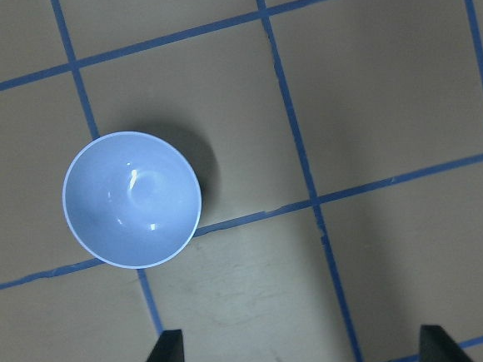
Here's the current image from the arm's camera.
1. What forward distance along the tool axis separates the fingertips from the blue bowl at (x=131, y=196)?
321 mm.
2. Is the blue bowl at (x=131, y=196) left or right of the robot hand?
Left.
